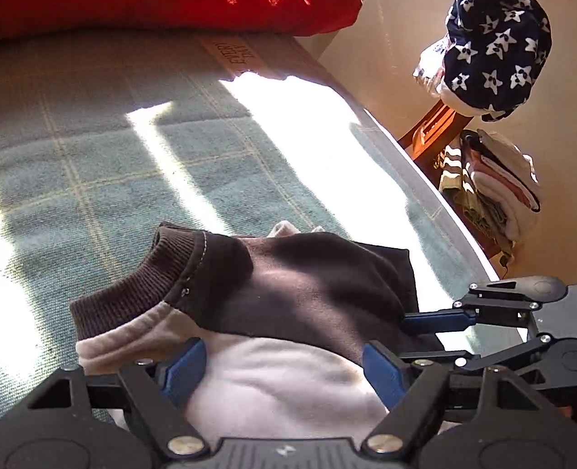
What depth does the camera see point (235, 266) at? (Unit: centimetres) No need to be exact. 16
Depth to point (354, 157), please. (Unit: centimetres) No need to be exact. 38
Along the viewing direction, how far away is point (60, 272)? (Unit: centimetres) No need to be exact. 15
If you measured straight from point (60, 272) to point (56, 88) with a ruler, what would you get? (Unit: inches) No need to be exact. 7
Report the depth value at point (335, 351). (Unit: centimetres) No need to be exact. 17
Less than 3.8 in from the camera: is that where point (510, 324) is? No
